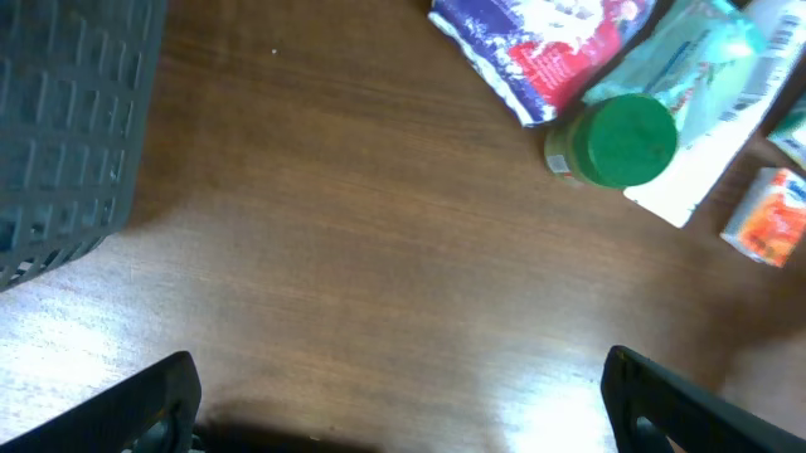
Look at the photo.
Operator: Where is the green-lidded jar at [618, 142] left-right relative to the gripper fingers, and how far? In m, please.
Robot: 0.151 metres right
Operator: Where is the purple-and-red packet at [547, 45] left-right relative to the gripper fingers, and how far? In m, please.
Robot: 0.105 metres right
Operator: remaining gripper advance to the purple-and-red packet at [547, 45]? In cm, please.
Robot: approximately 25.4 centimetres
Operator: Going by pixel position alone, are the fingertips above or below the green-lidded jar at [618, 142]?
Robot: below
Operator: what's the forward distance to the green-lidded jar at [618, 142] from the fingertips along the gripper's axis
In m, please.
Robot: approximately 0.212 metres
